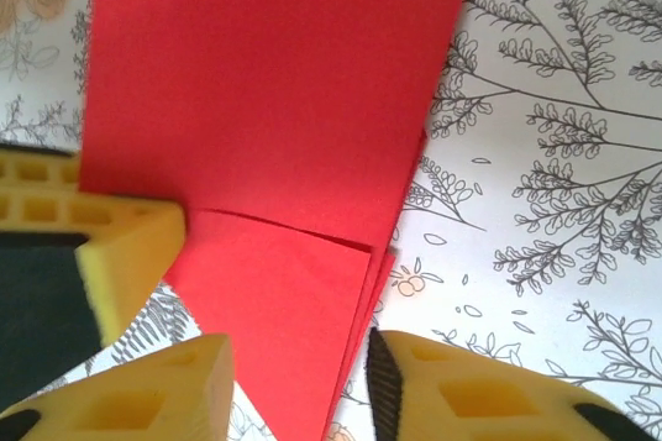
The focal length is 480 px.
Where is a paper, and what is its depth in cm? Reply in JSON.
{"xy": [271, 58], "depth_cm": 14.5}
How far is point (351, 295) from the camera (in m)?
0.155
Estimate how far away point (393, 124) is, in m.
0.144
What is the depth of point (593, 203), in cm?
12.5
